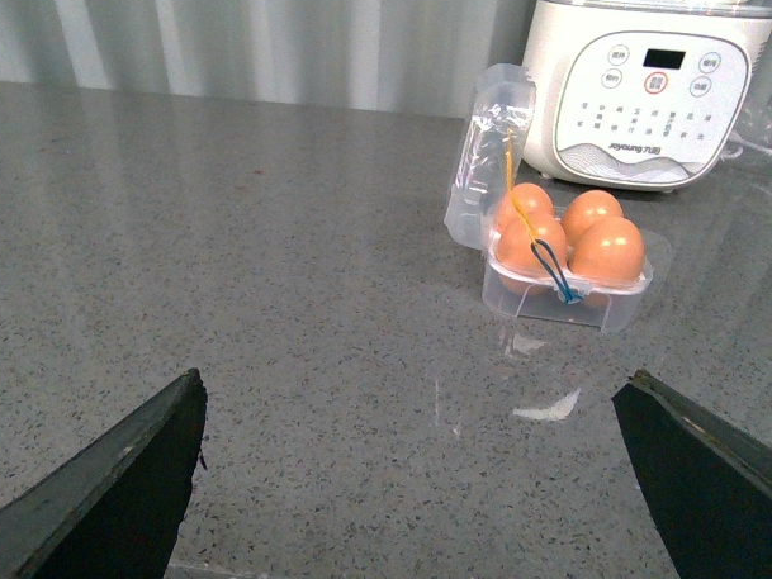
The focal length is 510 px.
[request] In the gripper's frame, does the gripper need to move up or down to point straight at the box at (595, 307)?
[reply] Down
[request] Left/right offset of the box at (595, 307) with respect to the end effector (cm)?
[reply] Right by 13.2 cm
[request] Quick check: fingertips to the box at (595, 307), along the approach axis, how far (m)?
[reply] 0.182 m
